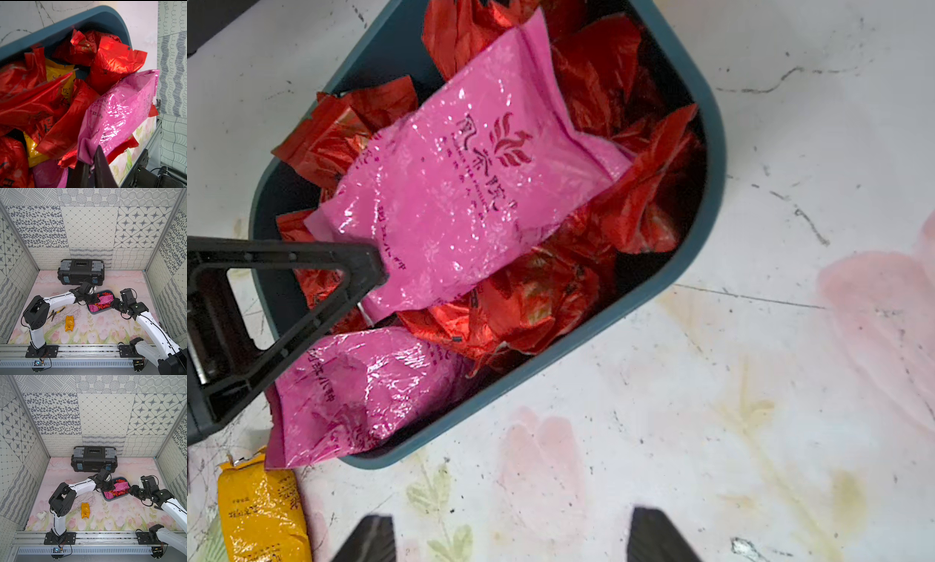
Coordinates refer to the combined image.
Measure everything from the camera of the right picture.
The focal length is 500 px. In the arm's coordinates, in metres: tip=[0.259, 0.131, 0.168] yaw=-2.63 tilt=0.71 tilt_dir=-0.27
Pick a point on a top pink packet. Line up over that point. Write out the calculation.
Top pink packet: at (463, 180)
Spot straight below the gripper: (686, 377)
Gap right in the image ~ -0.051 m
Gap up in the image ~ 0.075 m
Image right, in the arm's axes = (cos(yaw), sin(yaw)) = (cos(-2.63), sin(-2.63)) = (-0.872, -0.490)
Image up, in the arm's axes = (-sin(yaw), cos(yaw)) = (0.490, -0.872)
Move = gap right * image right + gap up * image up = -0.051 * (-0.872, -0.490) + 0.075 * (0.490, -0.872) = (0.081, -0.040) m
Target = tip + move = (0.259, 0.131) + (0.081, -0.040) = (0.340, 0.091) m
Length of the move = sqrt(0.081**2 + (-0.040)**2) = 0.090 m
Lined up to begin with (within 0.02 m)? 0.090 >= 0.02, so no
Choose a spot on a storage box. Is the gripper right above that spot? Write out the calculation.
Storage box: at (711, 180)
Spot straight below the gripper: (686, 377)
Gap right in the image ~ 0.022 m
Gap up in the image ~ 0.074 m
Image right, in the arm's axes = (cos(yaw), sin(yaw)) = (cos(-2.63), sin(-2.63)) = (-0.872, -0.490)
Image up, in the arm's axes = (-sin(yaw), cos(yaw)) = (0.490, -0.872)
Move = gap right * image right + gap up * image up = 0.022 * (-0.872, -0.490) + 0.074 * (0.490, -0.872) = (0.017, -0.075) m
Target = tip + move = (0.259, 0.131) + (0.017, -0.075) = (0.276, 0.056) m
Length of the move = sqrt(0.017**2 + (-0.075)**2) = 0.077 m
Lined up (within 0.02 m)? 0.077 >= 0.02, so no
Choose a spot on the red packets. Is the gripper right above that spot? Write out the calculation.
Red packets: at (604, 58)
Spot straight below the gripper: (686, 377)
Gap right in the image ~ -0.020 m
Gap up in the image ~ 0.124 m
Image right, in the arm's axes = (cos(yaw), sin(yaw)) = (cos(-2.63), sin(-2.63)) = (-0.872, -0.490)
Image up, in the arm's axes = (-sin(yaw), cos(yaw)) = (0.490, -0.872)
Move = gap right * image right + gap up * image up = -0.020 * (-0.872, -0.490) + 0.124 * (0.490, -0.872) = (0.078, -0.098) m
Target = tip + move = (0.259, 0.131) + (0.078, -0.098) = (0.337, 0.033) m
Length of the move = sqrt(0.078**2 + (-0.098)**2) = 0.125 m
Lined up (within 0.02 m)? 0.125 >= 0.02, so no
